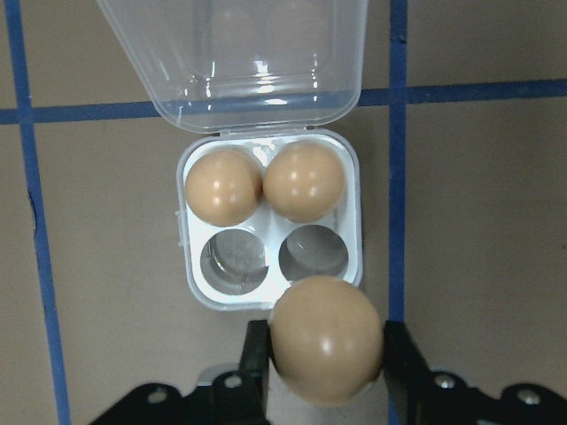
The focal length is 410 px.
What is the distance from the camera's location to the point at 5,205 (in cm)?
30.2

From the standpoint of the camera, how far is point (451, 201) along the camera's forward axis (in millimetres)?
278

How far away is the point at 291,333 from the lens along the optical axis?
137 millimetres

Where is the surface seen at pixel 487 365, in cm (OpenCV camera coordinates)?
(14.4, 10.9, 29.3)

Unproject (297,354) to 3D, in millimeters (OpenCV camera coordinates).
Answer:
(3, 46, 133)

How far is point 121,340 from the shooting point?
1.023ft

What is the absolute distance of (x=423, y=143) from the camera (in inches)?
10.77

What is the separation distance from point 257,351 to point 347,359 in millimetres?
29

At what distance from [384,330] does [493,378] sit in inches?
8.09

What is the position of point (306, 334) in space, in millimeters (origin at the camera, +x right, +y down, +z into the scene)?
(6, 40, 134)

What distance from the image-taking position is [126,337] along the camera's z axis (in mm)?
311

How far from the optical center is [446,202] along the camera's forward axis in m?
0.278

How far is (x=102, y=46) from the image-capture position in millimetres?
281

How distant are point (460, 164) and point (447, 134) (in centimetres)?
2.2

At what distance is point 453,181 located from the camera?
276 millimetres
